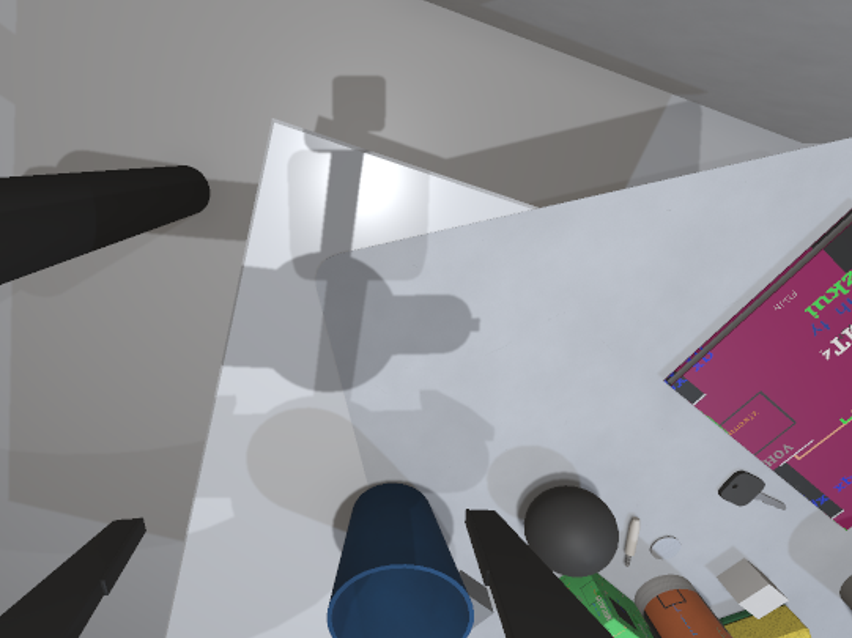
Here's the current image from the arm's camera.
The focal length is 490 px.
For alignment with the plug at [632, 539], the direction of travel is right.
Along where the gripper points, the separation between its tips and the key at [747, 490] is 19.0 centimetres.
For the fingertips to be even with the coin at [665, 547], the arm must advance 19.4 centimetres.
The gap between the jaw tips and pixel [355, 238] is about 20.0 centimetres.
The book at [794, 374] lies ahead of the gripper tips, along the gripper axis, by 18.0 centimetres.
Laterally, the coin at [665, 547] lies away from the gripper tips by 26.5 centimetres to the right.
